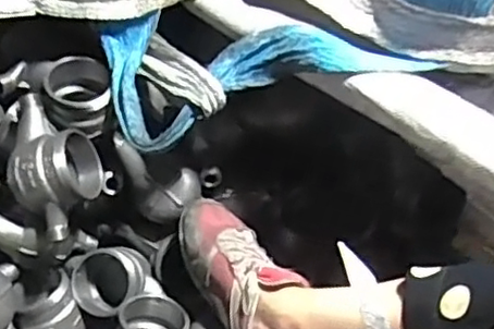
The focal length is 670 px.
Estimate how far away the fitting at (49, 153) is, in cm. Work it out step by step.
Opposite edges: (34, 93), (34, 212)
True span ≈ 13.0 cm
Span in pixels = 212 - 93 = 119 px
Distance = focal length · true span / span in pixels = 670 · 13.0 / 119 = 73.2 cm
